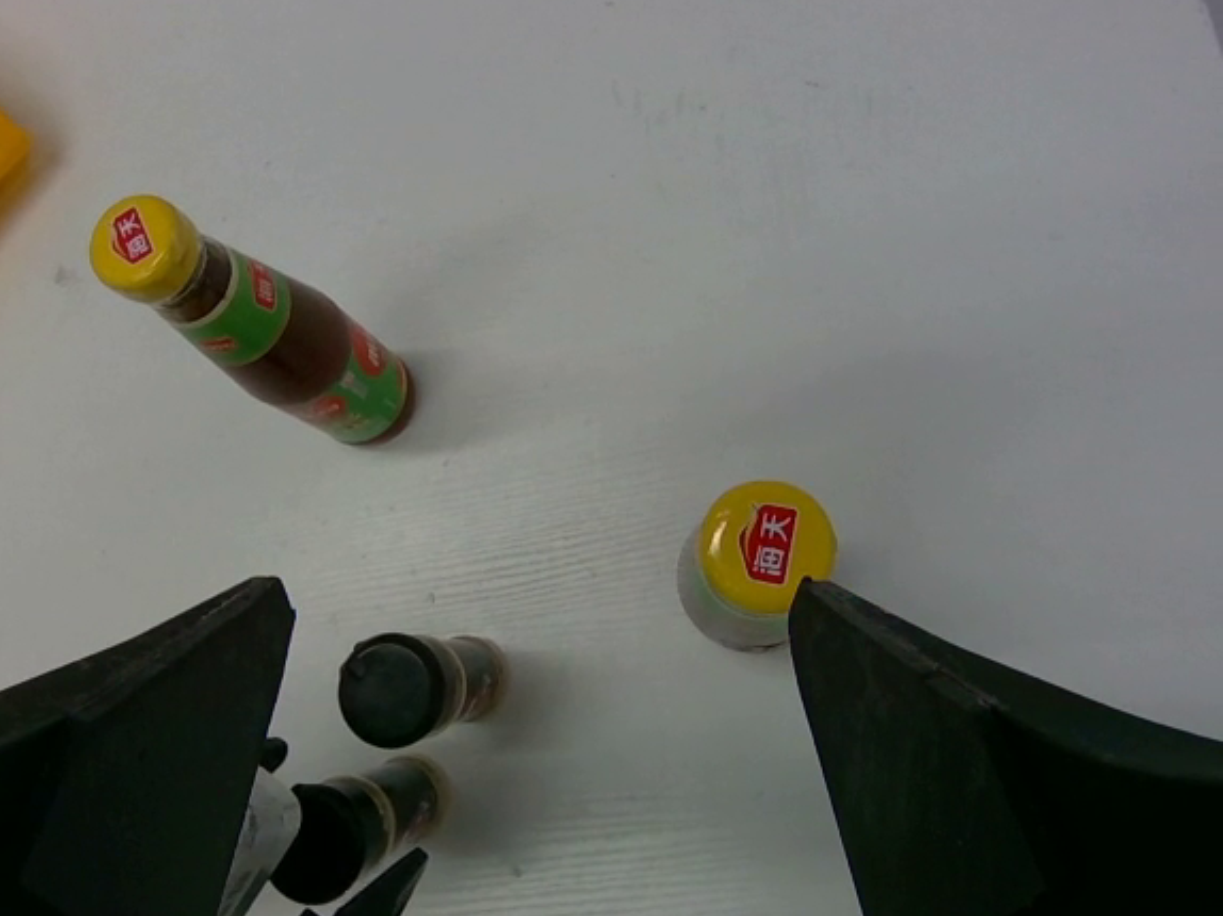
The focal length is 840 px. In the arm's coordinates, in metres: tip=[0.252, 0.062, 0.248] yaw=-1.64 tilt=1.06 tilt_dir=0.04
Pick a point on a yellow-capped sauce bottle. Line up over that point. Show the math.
Yellow-capped sauce bottle: at (759, 552)
Going straight down, the gripper lands at: (654, 623)
Error right in the picture: about 0.041 m
Error up in the picture: about 0.013 m
Picture right, in the arm's axes = (cos(yaw), sin(yaw)) = (cos(-1.64), sin(-1.64)) = (-0.069, -0.998)
Picture up, in the arm's axes = (-sin(yaw), cos(yaw)) = (0.998, -0.069)
Move = error right * picture right + error up * picture up = 0.041 * (-0.069, -0.998) + 0.013 * (0.998, -0.069) = (0.010, -0.042) m
New position = tip + move = (0.252, 0.062) + (0.010, -0.042) = (0.262, 0.020) m
Length of the move = sqrt(0.010^2 + (-0.042)^2) = 0.043 m
Lined up before the move (within 0.02 m)? 0.043 >= 0.02, so no
